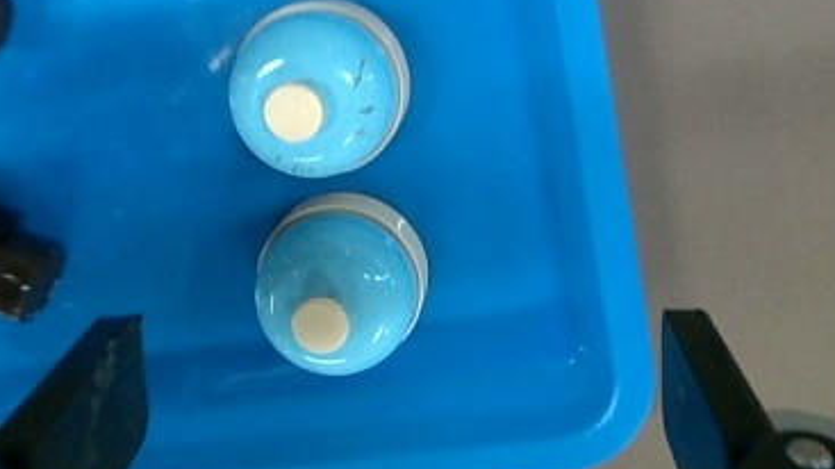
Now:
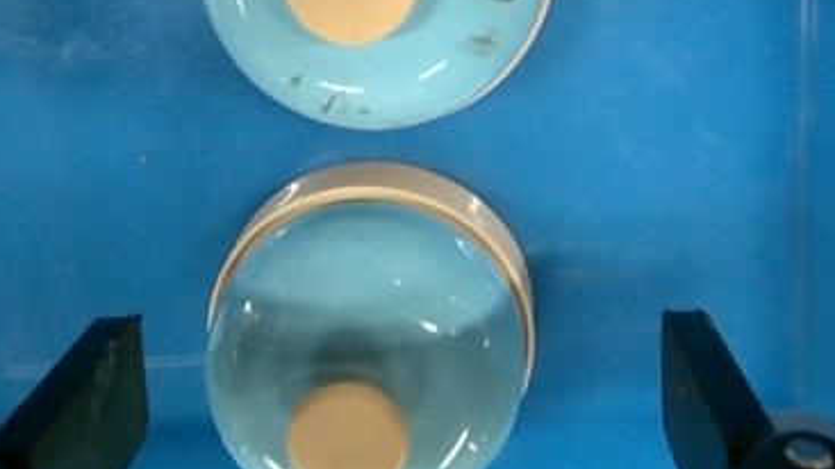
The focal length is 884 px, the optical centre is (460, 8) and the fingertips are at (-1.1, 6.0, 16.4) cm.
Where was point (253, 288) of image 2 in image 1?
[272, 257]
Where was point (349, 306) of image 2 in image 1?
[315, 262]
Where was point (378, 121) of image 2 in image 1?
[320, 173]
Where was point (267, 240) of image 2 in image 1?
[280, 235]
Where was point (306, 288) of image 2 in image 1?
[296, 254]
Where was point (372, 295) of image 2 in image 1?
[327, 255]
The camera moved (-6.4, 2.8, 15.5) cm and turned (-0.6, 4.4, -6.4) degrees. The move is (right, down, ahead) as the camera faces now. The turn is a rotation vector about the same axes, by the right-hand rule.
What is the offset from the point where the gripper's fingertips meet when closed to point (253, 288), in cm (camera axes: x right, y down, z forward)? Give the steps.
Same point in image 1: (272, 257)
Lens distortion: small
With the camera's turn undone = (272, 257) rotated by (0.6, -4.4, 6.4) degrees = (174, 225)
Parallax in x = 174 - 253 = -79 px
Pixels from centre = 174 - 460 = -286 px
Depth = (focal length * move right - pixels from centre * move ahead) / parallax = (884 * (-6.4) - (-286) * 15.5) / (-79) = (-5657.6 - (-4433)) / (-79) = -1224.6 / (-79) = 15.5 cm
Right of the camera = (x - centre x) * depth / focal length = (253 - 460) * 15.5 / 884 = -3.6 cm
Down from the camera = (y - centre y) * depth / focal length = (288 - 8) * 15.5 / 884 = 4.9 cm
Offset = (right, down, depth) - fingertips = (-3.6, 4.9, 15.5) - (-1.1, 6.0, 16.4) = (-2.5, -1.1, -0.9) cm
Is that point where the fingertips would close? maybe
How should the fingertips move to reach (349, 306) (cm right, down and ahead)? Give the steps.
Same point in image 1: (315, 262)
Lens distortion: small
With the camera's turn undone = (315, 262) rotated by (0.6, -4.4, 6.4) degrees = (217, 234)
Parallax in x = 217 - 349 = -132 px
Pixels from centre = 217 - 460 = -243 px
Depth = (focal length * move right - pixels from centre * move ahead) / parallax = (884 * (-6.4) - (-243) * 15.5) / (-132) = (-5657.6 - (-3766.5)) / (-132) = -1891.1 / (-132) = 14.3 cm
Right of the camera = (x - centre x) * depth / focal length = (349 - 460) * 14.3 / 884 = -1.8 cm
Down from the camera = (y - centre y) * depth / focal length = (306 - 8) * 14.3 / 884 = 4.8 cm
Offset = (right, down, depth) - fingertips = (-1.8, 4.8, 14.3) - (-1.1, 6.0, 16.4) = (-0.7, -1.2, -2.1) cm
Is that point where the fingertips would close? maybe
